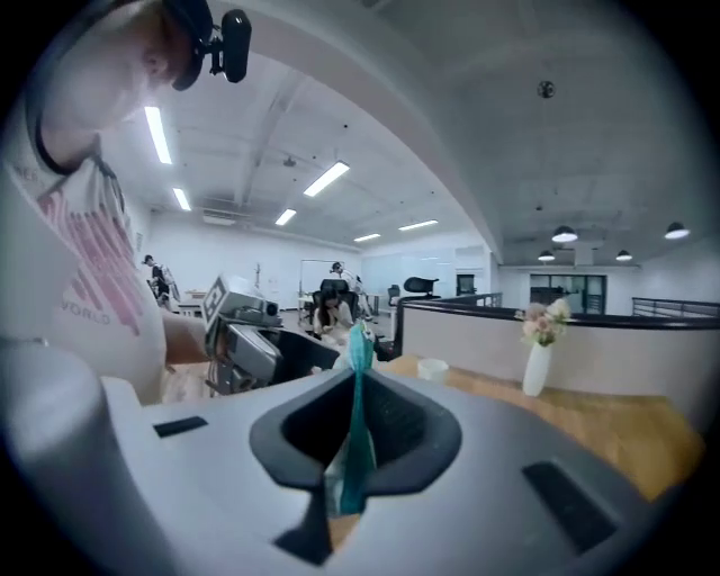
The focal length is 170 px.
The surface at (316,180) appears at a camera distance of 2.550 meters.
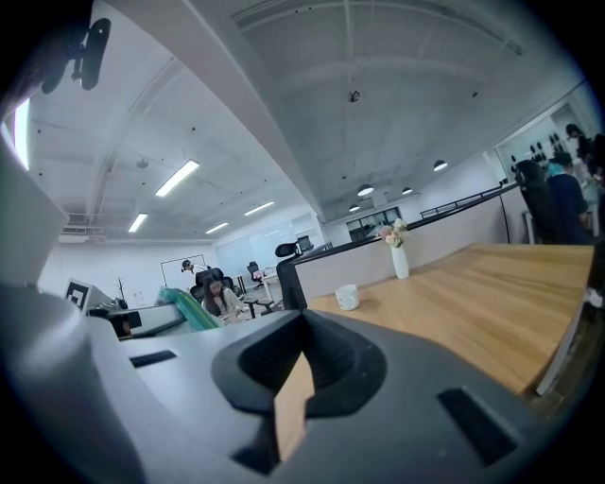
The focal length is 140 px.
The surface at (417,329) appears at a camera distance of 0.299 meters.
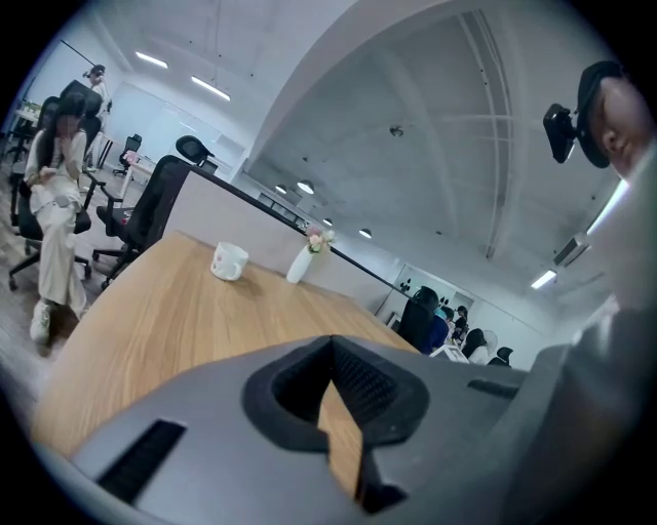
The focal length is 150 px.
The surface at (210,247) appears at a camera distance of 0.530 meters.
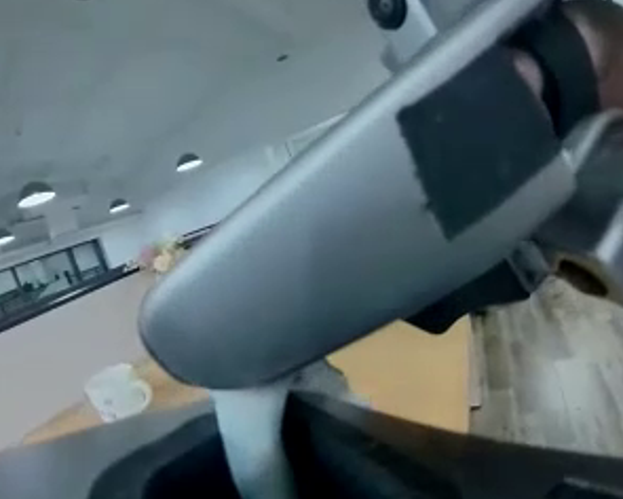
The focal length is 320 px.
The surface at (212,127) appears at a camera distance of 5.376 meters.
